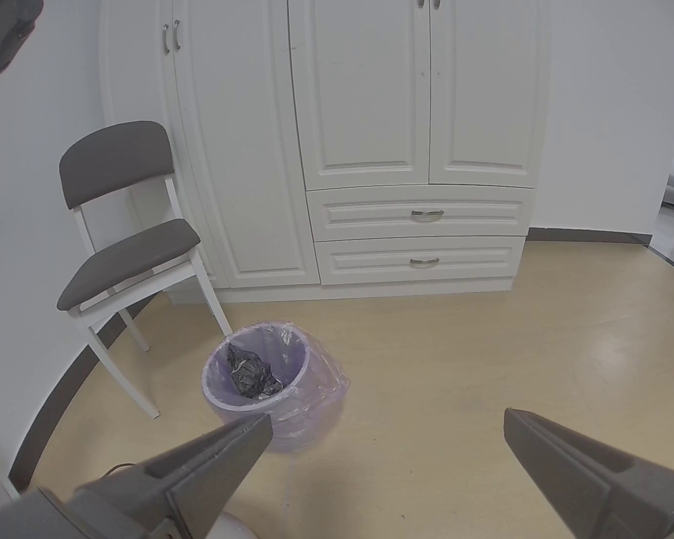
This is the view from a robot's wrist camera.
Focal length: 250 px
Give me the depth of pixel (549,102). 92.3 cm
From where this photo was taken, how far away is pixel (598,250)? 113.2 cm
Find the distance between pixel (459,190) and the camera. 75.2 cm
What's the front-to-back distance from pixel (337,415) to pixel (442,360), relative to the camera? 22.5 cm
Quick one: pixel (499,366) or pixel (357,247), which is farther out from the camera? Pixel (357,247)
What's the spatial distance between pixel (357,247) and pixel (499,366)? 61.4 cm
